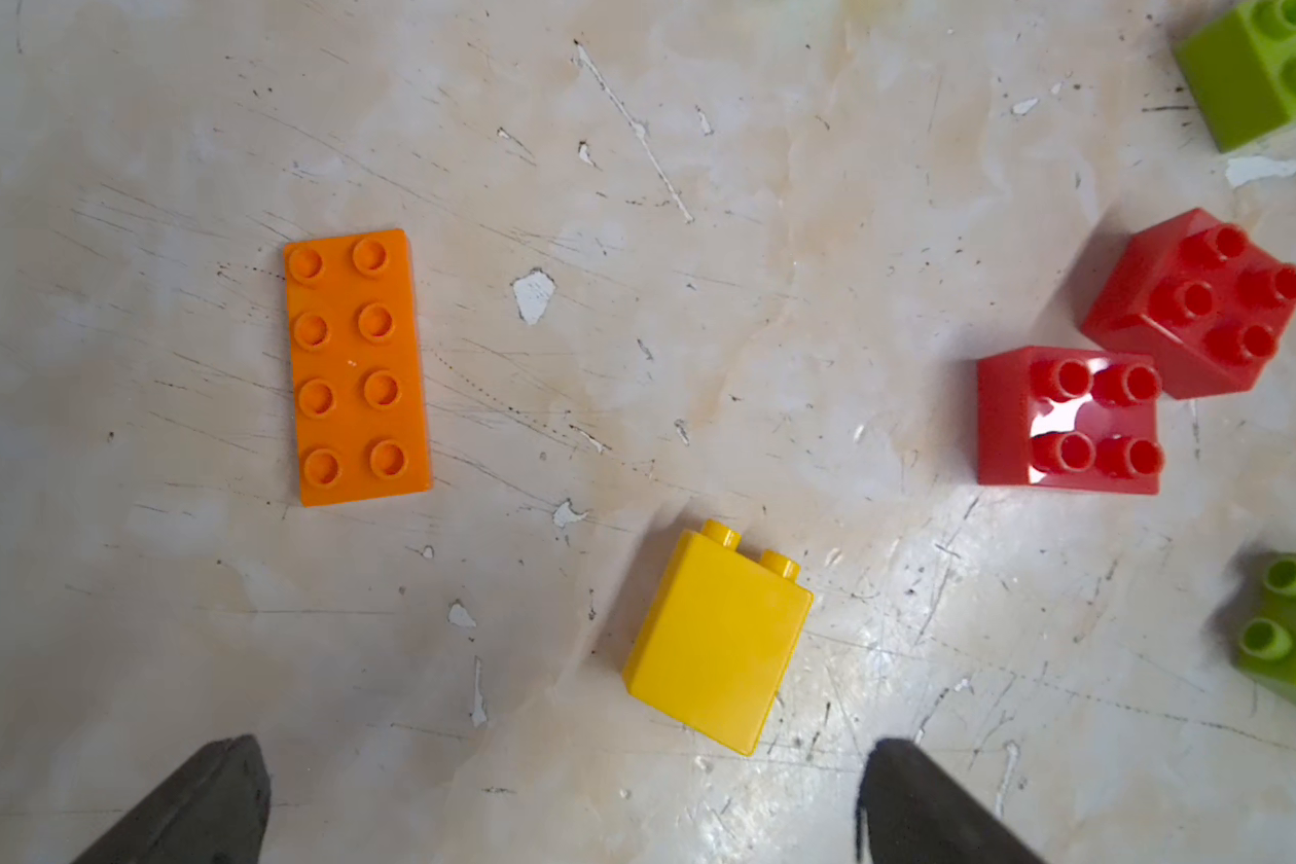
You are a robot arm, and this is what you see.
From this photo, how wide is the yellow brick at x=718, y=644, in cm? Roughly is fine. Somewhere near 3 centimeters.
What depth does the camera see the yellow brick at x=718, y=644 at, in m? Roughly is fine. It's 0.16 meters away.
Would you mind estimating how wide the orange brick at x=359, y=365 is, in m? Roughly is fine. Maybe 0.03 meters.
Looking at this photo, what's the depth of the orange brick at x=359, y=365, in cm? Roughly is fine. The camera is 17 centimeters from the orange brick at x=359, y=365.
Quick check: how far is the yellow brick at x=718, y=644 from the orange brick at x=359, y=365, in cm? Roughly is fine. It's about 11 centimeters.
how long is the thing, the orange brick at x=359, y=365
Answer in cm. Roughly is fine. close to 6 centimeters
